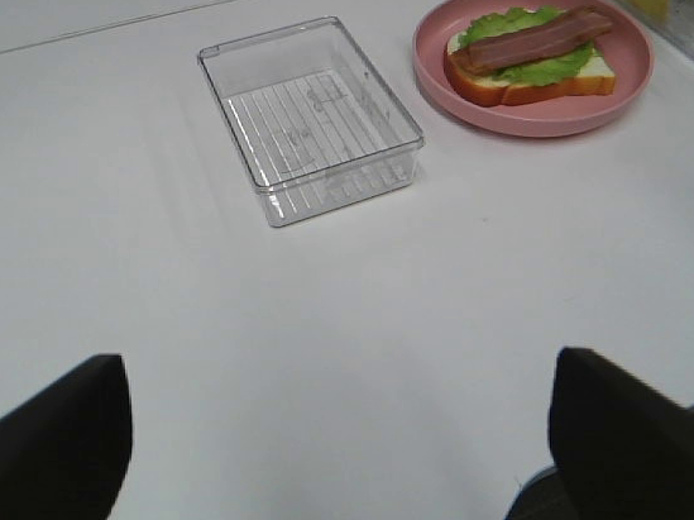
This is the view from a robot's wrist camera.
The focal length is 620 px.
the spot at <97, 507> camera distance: 107 millimetres
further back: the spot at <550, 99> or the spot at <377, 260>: the spot at <550, 99>
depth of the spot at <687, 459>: 82 millimetres
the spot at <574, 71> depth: 537 millimetres
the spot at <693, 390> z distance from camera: 383 millimetres
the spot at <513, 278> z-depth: 438 millimetres
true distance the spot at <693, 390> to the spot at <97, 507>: 373 millimetres
